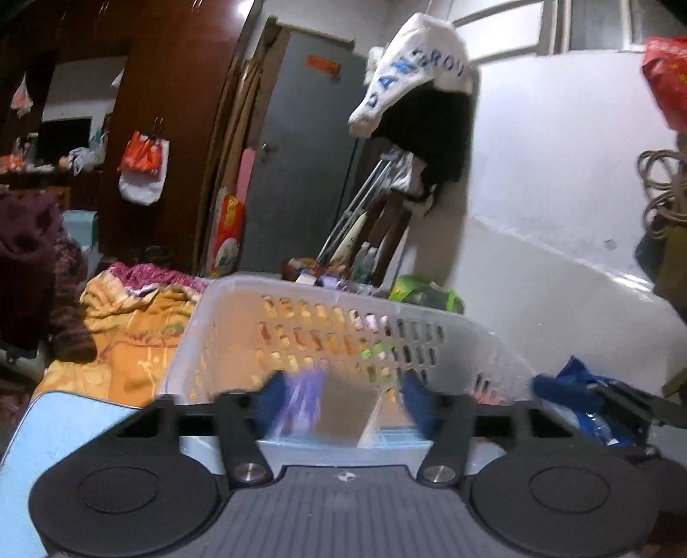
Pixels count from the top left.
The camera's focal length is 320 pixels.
is the surface at x=552, y=103 behind the surface at x=99, y=134 depth-wise
Format: JSON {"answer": false}
distance from camera to the surface at x=341, y=141 (m)? Format: JSON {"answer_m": 2.32}
Please tell me the depth of the surface at x=279, y=307 as seen from the camera. Give it in m. Format: JSON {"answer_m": 0.28}
